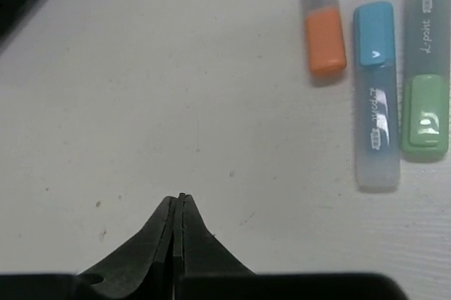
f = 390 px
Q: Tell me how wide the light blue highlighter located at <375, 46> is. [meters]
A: 0.023 m
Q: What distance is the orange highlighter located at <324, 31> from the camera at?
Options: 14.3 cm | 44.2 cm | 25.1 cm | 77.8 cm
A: 25.1 cm
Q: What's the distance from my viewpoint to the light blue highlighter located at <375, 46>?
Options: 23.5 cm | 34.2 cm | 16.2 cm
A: 23.5 cm
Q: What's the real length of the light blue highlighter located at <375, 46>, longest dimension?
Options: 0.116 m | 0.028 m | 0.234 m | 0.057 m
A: 0.116 m
